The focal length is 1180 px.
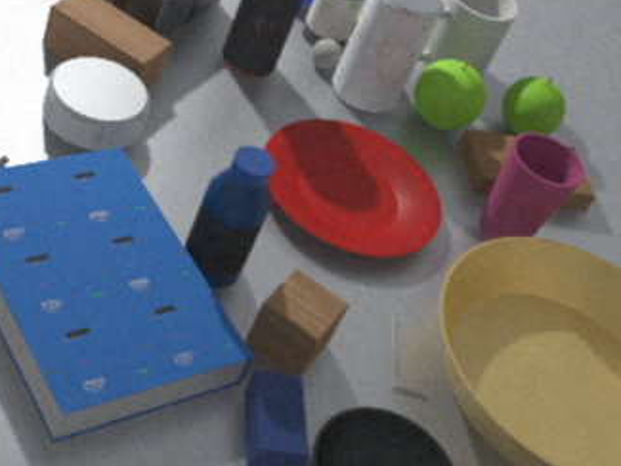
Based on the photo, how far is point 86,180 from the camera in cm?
88.4

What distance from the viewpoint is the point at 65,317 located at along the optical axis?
2.592ft

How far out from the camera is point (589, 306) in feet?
3.331

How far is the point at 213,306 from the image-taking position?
2.762 feet

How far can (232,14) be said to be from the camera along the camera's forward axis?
1156mm

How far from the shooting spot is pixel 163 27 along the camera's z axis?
1.073 meters

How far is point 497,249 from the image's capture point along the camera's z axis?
38.61 inches

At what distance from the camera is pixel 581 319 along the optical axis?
1.011 m
